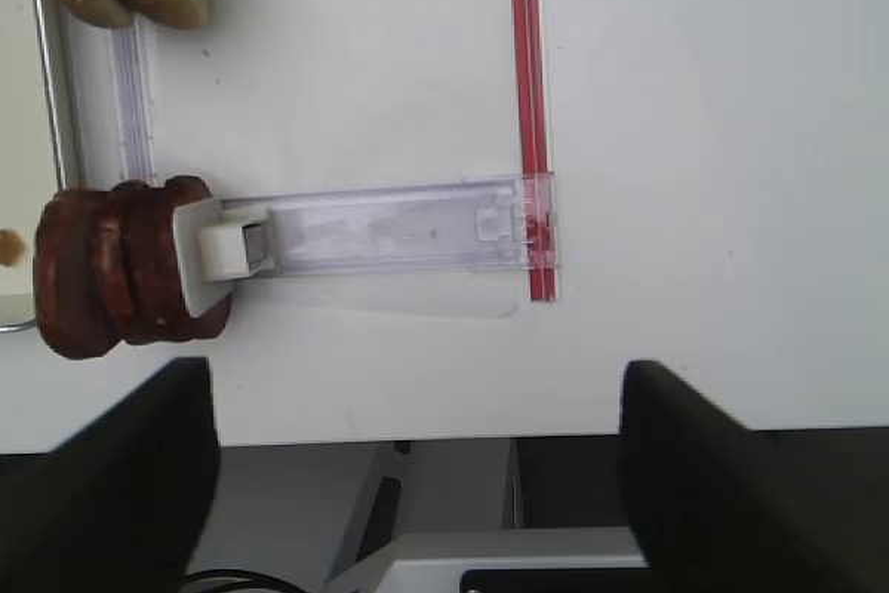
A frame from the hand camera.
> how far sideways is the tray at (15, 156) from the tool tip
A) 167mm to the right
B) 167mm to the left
B
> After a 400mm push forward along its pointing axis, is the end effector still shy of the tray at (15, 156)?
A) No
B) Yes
A
